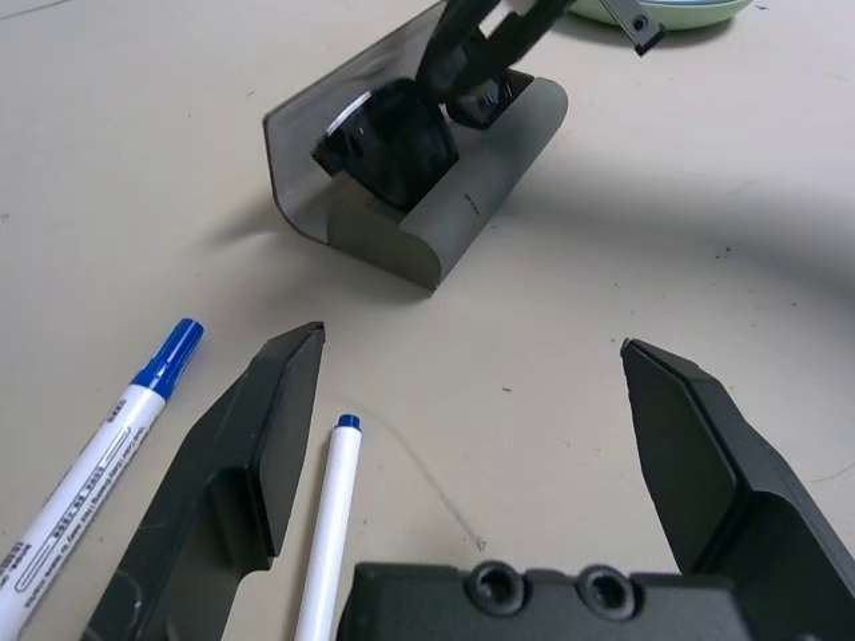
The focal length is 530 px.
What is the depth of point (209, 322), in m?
0.207
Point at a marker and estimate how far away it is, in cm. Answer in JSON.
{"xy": [36, 557], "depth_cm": 14.1}
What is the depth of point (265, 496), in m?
0.083
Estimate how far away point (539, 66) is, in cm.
34.8
